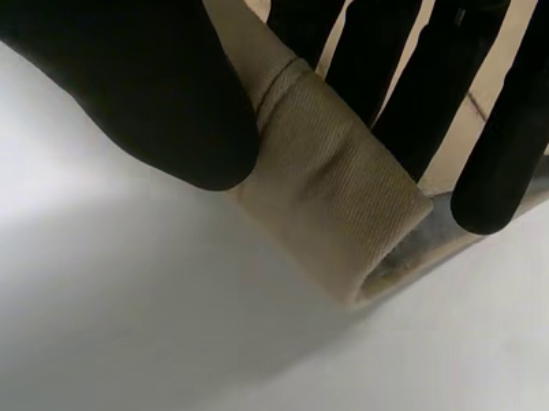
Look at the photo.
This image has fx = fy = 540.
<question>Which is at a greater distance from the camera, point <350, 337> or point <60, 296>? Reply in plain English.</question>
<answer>The farther one is point <350, 337>.</answer>
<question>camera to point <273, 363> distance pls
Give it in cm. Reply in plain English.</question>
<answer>The camera is 18.3 centimeters from point <273, 363>.</answer>
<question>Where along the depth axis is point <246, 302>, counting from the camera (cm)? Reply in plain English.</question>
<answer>Point <246, 302> sits about 18.9 centimeters away.</answer>
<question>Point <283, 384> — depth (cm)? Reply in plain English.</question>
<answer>That's 18.1 centimeters.</answer>
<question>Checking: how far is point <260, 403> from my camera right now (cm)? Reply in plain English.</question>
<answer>It's roughly 17.6 centimeters from the lens.</answer>
